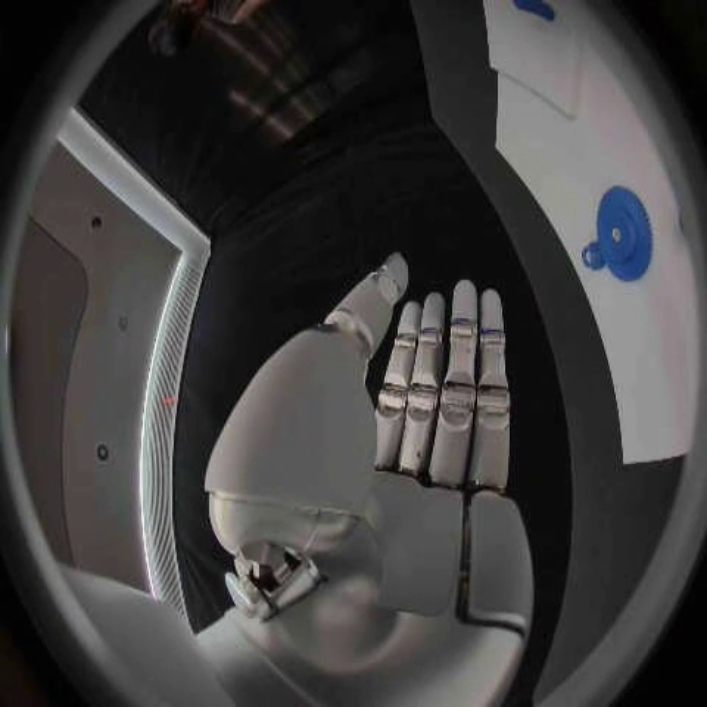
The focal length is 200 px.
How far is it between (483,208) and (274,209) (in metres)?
1.118

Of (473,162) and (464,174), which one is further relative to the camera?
(464,174)

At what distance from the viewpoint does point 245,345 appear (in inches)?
35.01

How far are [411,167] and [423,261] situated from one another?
1.408ft

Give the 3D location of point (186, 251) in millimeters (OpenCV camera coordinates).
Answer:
(-1392, -674, 1204)

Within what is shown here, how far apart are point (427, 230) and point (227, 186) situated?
1395mm

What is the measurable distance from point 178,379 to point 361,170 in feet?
5.344

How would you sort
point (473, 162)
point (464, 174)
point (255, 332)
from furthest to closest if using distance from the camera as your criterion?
point (255, 332), point (464, 174), point (473, 162)

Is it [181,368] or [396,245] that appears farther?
[181,368]

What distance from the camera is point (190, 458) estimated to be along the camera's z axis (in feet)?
3.059

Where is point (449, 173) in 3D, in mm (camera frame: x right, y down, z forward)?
(389, -601, 648)

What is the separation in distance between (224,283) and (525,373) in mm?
1530

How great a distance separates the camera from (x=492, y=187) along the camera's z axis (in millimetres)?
259

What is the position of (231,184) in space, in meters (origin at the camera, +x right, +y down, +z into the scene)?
(-0.881, -0.959, 1.062)

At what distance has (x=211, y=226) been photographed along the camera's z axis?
131.5 cm

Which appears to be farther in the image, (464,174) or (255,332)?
(255,332)

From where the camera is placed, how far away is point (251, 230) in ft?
3.653

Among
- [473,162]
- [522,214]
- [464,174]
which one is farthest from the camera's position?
[464,174]

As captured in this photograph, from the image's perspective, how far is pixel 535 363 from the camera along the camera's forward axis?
15.96 inches

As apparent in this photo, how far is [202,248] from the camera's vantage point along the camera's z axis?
1315mm

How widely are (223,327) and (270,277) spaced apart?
40.2cm

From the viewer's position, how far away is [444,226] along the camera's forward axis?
618mm

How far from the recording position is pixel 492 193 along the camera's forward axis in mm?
265
